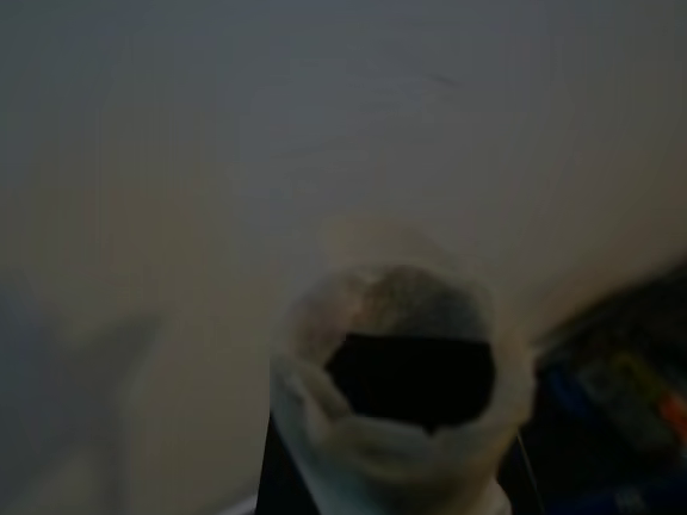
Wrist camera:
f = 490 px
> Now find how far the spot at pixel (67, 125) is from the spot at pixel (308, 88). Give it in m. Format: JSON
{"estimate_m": 0.101}
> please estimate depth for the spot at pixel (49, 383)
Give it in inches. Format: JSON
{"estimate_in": 10.9}
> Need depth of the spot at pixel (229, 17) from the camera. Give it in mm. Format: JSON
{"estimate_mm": 184}
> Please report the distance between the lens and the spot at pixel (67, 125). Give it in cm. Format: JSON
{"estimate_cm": 18.5}
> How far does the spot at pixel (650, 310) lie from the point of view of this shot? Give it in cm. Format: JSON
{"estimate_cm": 68.7}
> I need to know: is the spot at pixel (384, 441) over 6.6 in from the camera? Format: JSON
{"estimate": false}
